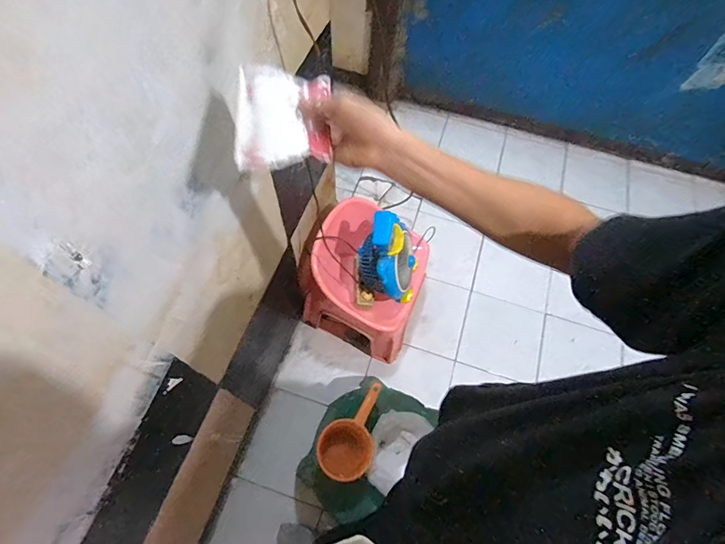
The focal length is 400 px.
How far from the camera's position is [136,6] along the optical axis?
1.222 ft

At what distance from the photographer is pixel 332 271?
1.216 metres

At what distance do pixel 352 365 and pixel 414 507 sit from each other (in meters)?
0.837

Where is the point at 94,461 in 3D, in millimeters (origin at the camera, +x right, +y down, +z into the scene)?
(-357, 253, 527)

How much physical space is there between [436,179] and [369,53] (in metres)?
1.478

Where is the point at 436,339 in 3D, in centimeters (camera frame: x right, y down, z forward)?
(28.0, 25.4, 150.5)

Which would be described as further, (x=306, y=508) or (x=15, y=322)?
(x=306, y=508)

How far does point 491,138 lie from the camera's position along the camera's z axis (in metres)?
1.955

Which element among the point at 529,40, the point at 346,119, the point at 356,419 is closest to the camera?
the point at 346,119

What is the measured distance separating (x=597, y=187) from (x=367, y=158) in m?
1.931

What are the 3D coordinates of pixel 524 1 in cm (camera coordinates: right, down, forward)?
(60.9, -101.9, 149.5)

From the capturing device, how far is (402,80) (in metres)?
1.793

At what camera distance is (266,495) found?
1.211 meters

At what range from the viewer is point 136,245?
1.560 ft

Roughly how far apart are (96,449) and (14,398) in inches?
7.16

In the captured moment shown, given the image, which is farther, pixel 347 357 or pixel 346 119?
pixel 347 357

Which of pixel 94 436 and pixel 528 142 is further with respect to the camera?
pixel 528 142

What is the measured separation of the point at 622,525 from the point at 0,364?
0.499 meters

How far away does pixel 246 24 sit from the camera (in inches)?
21.74

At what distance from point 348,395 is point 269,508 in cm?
42.1

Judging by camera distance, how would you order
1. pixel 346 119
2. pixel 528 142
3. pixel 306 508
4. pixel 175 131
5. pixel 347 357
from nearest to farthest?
pixel 346 119
pixel 175 131
pixel 306 508
pixel 347 357
pixel 528 142

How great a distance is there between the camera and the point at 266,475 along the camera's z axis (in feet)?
4.047

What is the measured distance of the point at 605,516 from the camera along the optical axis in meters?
0.254
